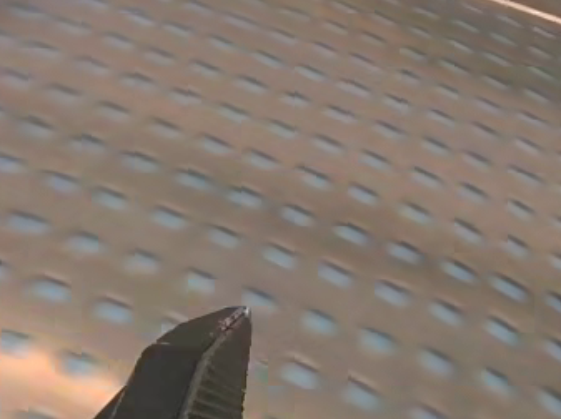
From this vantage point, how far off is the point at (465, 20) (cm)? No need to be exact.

About 32 centimeters

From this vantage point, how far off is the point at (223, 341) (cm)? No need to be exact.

About 9 centimeters

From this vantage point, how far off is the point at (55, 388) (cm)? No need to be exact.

About 17 centimeters

